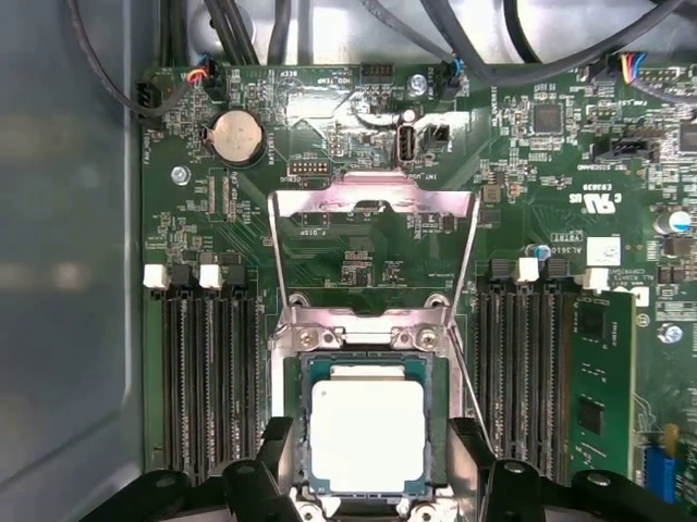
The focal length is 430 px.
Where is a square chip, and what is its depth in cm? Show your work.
Position in the image: (546, 114)
Endpoints: (547, 104), (547, 133)
Size in pixels = 133 - 104 = 29 px
Real size ≈ 1.1 cm
Depth = focal length * real size / size in pixels = 430 * 1.1 / 29 = 16.3 cm
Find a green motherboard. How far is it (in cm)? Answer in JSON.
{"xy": [579, 163], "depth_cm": 17.0}
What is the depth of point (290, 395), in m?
0.171
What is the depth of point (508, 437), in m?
0.170
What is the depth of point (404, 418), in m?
0.164
